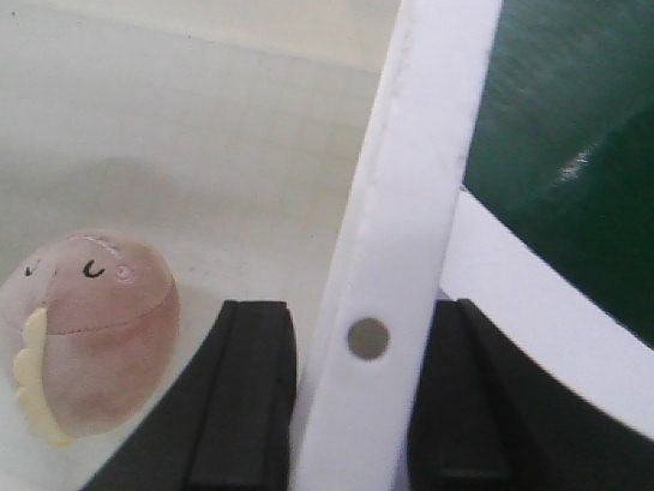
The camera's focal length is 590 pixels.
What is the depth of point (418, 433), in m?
0.078
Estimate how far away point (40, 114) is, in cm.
36.9
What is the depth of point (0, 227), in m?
0.355
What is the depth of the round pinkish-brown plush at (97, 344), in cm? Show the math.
Physical span ≈ 8.4 cm
Edge pixels: (54, 241), (127, 415)
Apparent span = √((127 − 54)² + (415 − 241)²) = 189 px
Distance = focal length × physical span / apparent span = 590 × 8.4 / 189 = 26.2 cm
